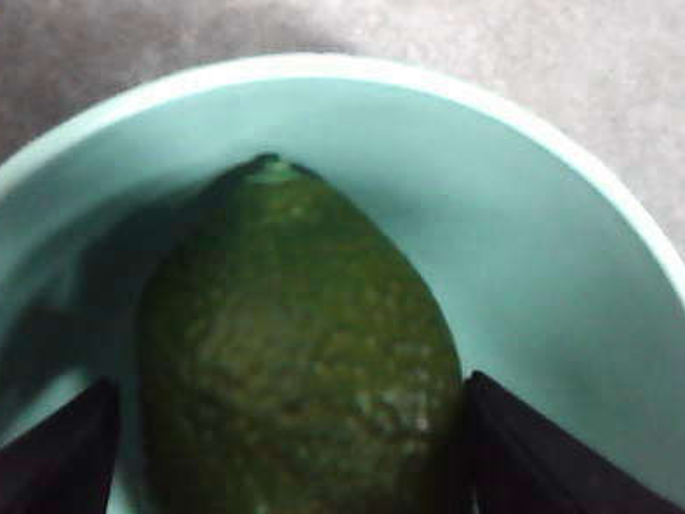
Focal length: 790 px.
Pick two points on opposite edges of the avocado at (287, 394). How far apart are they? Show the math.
True size ≈ 4.4 cm
Opposite edges: (141, 404), (460, 384)
Size in pixels = √((460 - 141)² + (404 - 384)²) = 320 px
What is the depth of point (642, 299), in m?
0.117
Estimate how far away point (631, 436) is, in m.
0.125
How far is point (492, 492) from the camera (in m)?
0.107
